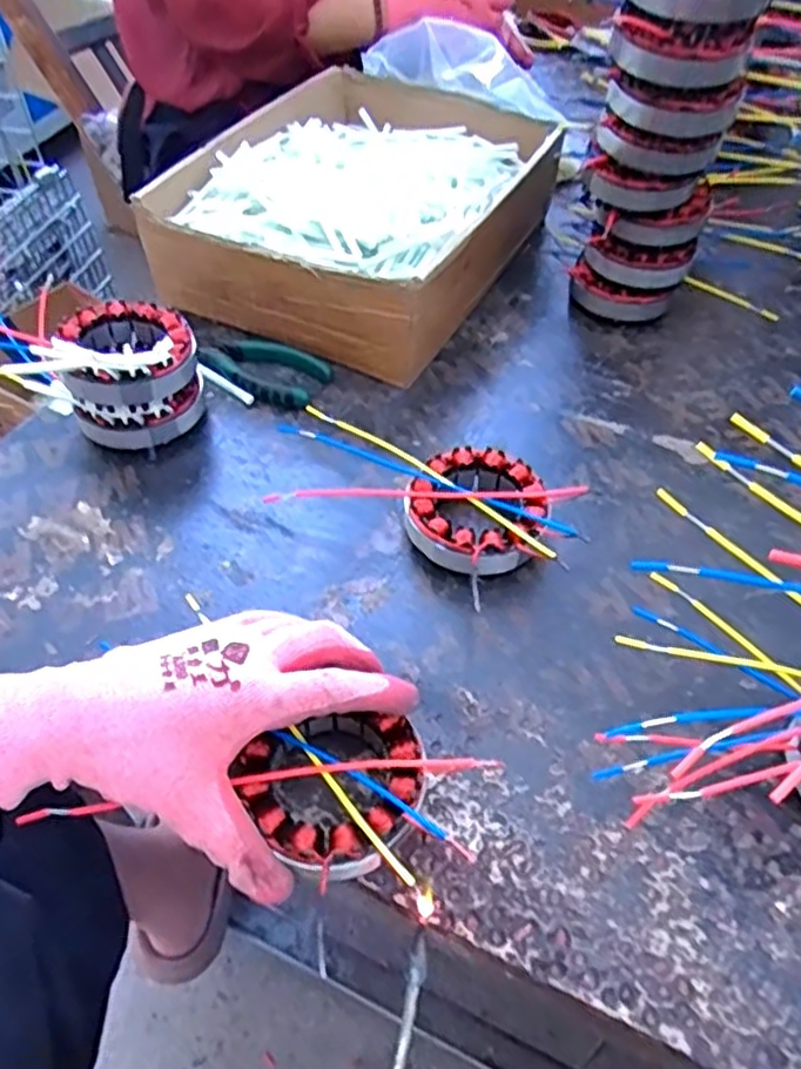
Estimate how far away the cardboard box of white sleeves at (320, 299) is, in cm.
65.9
